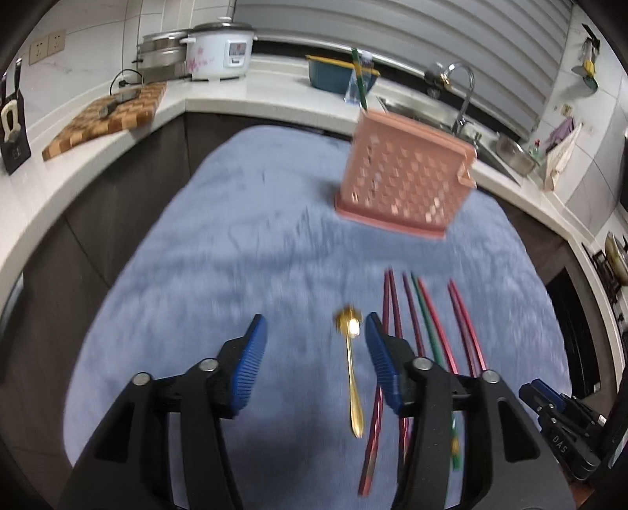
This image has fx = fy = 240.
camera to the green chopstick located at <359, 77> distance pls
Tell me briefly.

0.230 m, roughly.

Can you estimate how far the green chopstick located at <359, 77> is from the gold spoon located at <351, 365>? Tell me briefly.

~0.314 m

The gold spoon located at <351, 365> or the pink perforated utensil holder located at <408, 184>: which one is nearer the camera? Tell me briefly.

The gold spoon, by the look of it.

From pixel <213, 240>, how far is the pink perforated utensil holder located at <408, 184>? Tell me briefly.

Close to 0.246 m.

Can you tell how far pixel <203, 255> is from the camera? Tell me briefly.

The camera is 0.240 m from pixel <203, 255>.

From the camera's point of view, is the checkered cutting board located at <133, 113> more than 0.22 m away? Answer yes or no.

yes

